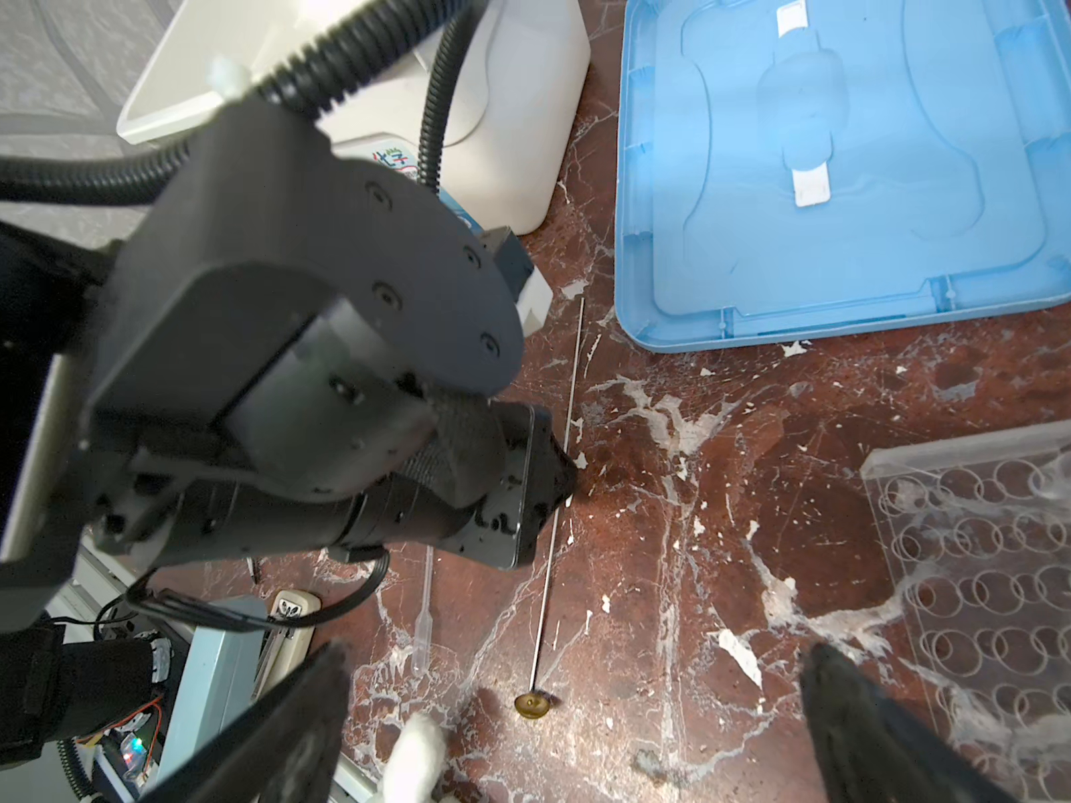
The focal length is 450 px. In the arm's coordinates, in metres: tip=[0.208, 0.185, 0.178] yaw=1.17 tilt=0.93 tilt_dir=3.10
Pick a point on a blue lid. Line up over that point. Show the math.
Blue lid: pixel (869, 165)
Going straight down, the gripper lands at: (702, 621)
Gap right in the picture ≈ 0.126 m
Gap up in the picture ≈ 0.235 m
Picture right, in the arm's axes = (cos(yaw), sin(yaw)) = (cos(1.17), sin(1.17)) = (0.390, 0.921)
Picture up, in the arm's axes = (-sin(yaw), cos(yaw)) = (-0.921, 0.390)
Move = gap right × picture right + gap up × picture up = 0.126 × (0.390, 0.921) + 0.235 × (-0.921, 0.390) = (-0.167, 0.208) m
New position = tip + move = (0.208, 0.185) + (-0.167, 0.208) = (0.041, 0.393) m
Length of the move = √((-0.167)² + 0.208²) = 0.267 m
Lined up before the move (within 0.02 m)? 0.267 ≥ 0.02, so no
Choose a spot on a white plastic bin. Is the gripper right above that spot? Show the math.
White plastic bin: pixel (521, 81)
Going straight down, the gripper lands at: (702, 621)
Gap right in the picture ≈ -0.067 m
Gap up in the picture ≈ 0.309 m
Picture right, in the arm's axes = (cos(yaw), sin(yaw)) = (cos(1.17), sin(1.17)) = (0.390, 0.921)
Picture up, in the arm's axes = (-sin(yaw), cos(yaw)) = (-0.921, 0.390)
Move = gap right × picture right + gap up × picture up = -0.067 × (0.390, 0.921) + 0.309 × (-0.921, 0.390) = (-0.311, 0.059) m
New position = tip + move = (0.208, 0.185) + (-0.311, 0.059) = (-0.103, 0.244) m
Length of the move = √((-0.311)² + 0.059²) = 0.317 m
Lined up (within 0.02 m)? 0.317 ≥ 0.02, so no
